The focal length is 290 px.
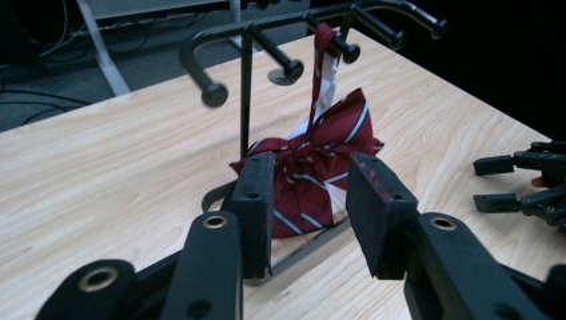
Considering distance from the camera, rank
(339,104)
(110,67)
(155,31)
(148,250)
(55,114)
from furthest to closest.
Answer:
(155,31)
(110,67)
(55,114)
(148,250)
(339,104)

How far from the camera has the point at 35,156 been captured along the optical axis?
32.6 cm

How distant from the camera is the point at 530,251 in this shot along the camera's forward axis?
30.8cm

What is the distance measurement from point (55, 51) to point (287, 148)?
1867mm

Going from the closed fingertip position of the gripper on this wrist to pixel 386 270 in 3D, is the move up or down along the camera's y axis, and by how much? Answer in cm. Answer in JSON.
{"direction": "down", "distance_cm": 2.3}

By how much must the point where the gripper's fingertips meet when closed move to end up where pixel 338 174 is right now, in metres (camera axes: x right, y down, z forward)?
(0.043, 0.006, 0.165)

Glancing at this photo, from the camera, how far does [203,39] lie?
0.16 meters

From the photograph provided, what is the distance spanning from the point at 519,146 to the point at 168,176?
487 millimetres

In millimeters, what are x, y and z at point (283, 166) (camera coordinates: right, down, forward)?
(0, 5, 252)

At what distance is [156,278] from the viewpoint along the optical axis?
61 mm

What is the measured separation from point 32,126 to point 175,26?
1734 mm

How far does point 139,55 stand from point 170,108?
4.725ft

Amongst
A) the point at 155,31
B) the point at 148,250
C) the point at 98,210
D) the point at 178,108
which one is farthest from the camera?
the point at 155,31

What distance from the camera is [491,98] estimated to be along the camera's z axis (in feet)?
2.70

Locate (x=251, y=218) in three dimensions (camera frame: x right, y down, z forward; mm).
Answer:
(-8, 15, 74)

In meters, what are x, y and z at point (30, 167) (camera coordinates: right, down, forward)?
(-0.279, 0.008, 0.317)

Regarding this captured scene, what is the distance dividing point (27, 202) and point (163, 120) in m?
0.17

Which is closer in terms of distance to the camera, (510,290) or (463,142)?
(510,290)

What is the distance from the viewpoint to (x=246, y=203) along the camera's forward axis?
0.240 ft

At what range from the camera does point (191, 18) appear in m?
1.93

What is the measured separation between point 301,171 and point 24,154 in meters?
0.32

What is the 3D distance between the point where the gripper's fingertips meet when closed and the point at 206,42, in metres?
0.11

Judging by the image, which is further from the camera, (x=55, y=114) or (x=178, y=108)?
(x=55, y=114)

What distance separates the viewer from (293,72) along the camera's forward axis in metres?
0.15

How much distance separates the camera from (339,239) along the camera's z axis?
0.30m

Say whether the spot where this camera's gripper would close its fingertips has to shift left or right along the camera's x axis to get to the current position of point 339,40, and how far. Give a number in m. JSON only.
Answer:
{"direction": "right", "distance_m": 0.025}
